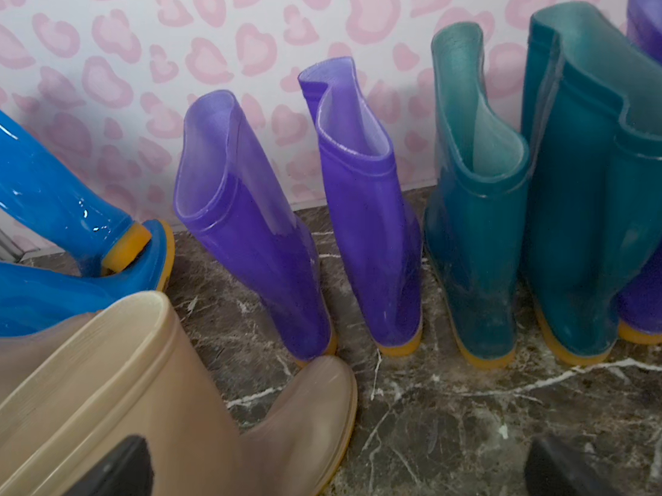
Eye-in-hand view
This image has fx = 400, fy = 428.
Prompt: From the gripper's fingertips, is the purple rain boot seen at (373, 218) farther than 30 centimetres away in a straight line? (Y/N)
Response: N

Prompt: Along the horizontal axis of the image, is the glossy dark teal rubber boot seen at (473, 218) left or right of the purple rain boot seen at (373, 218)?
Response: right

